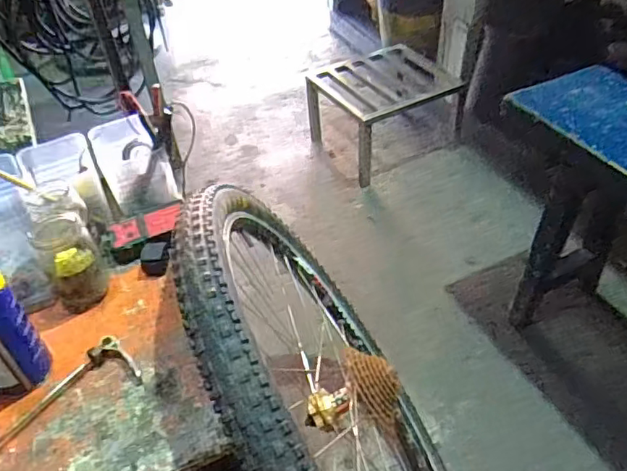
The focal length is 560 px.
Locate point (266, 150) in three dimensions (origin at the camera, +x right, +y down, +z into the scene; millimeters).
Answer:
(-140, -255, 1665)

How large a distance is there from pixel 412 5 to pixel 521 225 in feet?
2.518

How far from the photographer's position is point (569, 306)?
3.875ft

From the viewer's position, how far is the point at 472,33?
1.526 m

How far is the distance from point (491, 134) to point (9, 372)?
1260 millimetres

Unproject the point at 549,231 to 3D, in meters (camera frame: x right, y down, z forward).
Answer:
(0.435, -0.007, 1.026)

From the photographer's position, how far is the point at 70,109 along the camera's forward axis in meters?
1.718

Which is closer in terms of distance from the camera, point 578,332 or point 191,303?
point 191,303

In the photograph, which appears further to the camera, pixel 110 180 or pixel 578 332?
pixel 578 332

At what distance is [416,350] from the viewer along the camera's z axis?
115.1cm

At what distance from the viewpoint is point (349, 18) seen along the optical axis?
217.6 centimetres

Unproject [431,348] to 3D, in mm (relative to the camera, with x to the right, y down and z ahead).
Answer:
(246, 234, 1153)

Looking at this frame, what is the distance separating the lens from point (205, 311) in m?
0.473

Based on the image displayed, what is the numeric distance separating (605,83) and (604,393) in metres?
0.577

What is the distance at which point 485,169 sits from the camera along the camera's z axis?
1479mm

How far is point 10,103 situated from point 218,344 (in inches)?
29.71

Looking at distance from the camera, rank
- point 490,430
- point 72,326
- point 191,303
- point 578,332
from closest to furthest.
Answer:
point 191,303, point 72,326, point 490,430, point 578,332

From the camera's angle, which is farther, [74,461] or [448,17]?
[448,17]

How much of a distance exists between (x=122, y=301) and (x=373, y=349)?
1.635 ft

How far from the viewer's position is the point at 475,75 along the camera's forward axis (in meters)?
1.556

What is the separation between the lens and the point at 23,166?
2.364ft

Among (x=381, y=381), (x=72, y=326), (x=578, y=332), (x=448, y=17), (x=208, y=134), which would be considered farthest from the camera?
(x=208, y=134)

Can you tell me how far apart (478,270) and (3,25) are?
1418 mm
